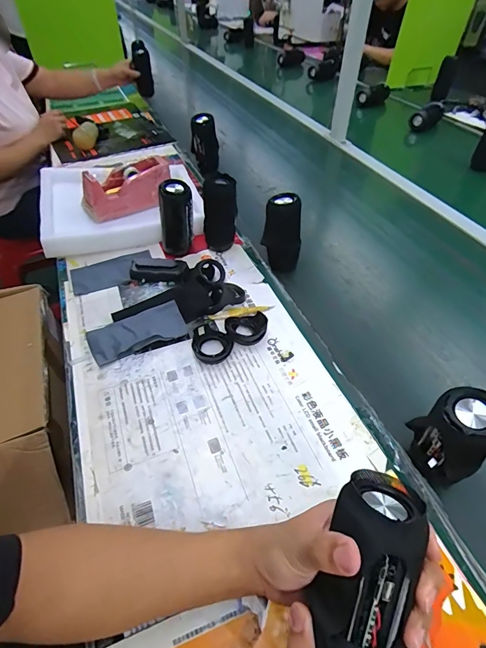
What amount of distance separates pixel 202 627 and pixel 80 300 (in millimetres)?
544

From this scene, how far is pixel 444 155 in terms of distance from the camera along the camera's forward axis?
1416 millimetres

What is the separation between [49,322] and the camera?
0.77m

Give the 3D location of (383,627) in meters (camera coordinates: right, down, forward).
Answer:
(0.098, 0.213, 0.253)

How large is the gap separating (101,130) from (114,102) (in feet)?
1.42

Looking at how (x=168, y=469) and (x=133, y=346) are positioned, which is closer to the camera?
(x=168, y=469)

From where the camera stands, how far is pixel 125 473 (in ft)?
1.50

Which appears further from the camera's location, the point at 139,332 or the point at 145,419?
the point at 139,332

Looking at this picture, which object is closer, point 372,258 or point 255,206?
point 372,258

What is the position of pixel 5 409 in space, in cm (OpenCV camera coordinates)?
(-41.7, 14.9, 63.3)

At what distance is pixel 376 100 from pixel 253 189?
3.330ft

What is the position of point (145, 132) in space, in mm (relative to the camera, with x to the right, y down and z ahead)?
(-348, -686, 1295)

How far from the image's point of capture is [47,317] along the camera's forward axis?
2.502 feet

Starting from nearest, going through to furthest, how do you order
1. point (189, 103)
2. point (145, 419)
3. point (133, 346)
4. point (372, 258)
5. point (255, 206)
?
point (145, 419) → point (133, 346) → point (372, 258) → point (255, 206) → point (189, 103)

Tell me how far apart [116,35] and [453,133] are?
65.79 inches

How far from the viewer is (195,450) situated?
47.8 cm

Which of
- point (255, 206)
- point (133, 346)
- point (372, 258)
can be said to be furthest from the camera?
point (255, 206)

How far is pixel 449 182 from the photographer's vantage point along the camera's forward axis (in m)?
1.25

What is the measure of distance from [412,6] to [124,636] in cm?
217.7

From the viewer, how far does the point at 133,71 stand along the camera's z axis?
1.38 metres

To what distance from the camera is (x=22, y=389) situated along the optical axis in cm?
64.0

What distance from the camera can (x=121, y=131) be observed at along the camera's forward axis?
4.268 ft

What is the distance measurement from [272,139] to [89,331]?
3.294ft
